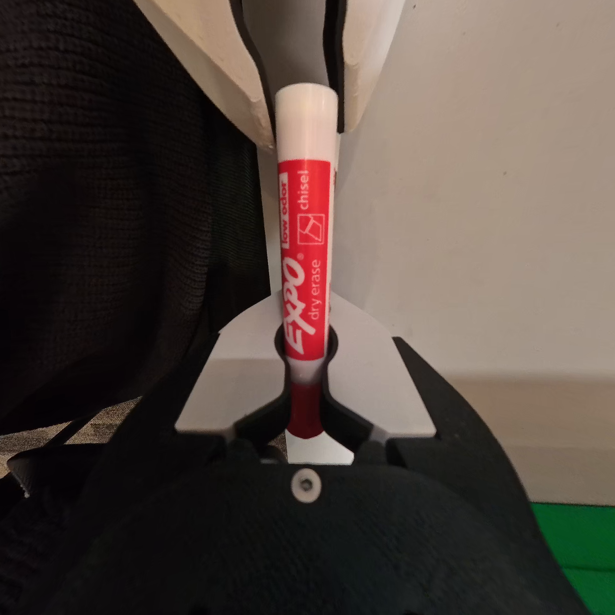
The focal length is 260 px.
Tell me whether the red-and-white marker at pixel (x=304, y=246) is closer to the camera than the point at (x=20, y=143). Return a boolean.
True

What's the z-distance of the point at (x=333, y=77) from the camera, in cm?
7.3 centimeters.

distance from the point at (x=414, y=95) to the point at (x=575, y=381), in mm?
228 millimeters.

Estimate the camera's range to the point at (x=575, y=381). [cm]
19.3 centimeters.

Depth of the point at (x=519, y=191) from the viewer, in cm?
15.3 centimeters.

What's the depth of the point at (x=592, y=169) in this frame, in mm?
146 millimeters.

